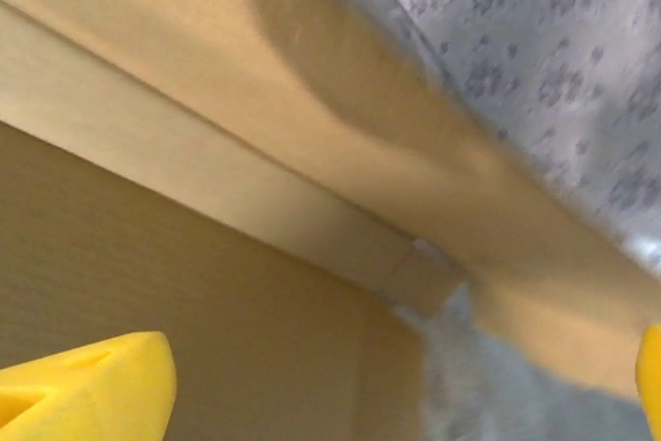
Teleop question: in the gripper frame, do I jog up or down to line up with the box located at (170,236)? Shift down.
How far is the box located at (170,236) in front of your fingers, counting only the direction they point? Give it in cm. 17.2 centimeters more.
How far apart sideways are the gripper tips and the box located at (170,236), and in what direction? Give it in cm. Estimate: 12.6 centimeters to the left.
